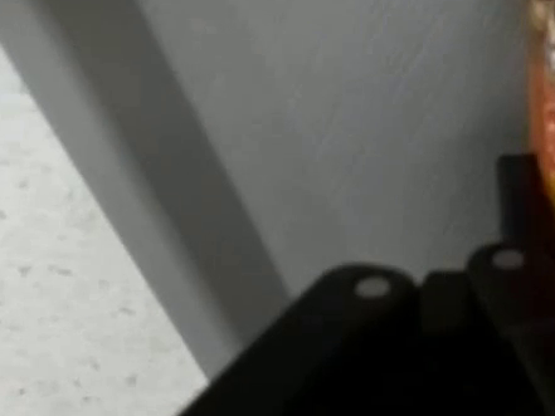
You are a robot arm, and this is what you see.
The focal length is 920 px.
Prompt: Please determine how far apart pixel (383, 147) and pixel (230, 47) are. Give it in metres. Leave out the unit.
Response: 0.037

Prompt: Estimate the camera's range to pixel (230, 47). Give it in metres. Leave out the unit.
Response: 0.185

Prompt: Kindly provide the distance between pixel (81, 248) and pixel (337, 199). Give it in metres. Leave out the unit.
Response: 0.064

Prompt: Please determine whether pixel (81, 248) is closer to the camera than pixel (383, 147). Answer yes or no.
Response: No.

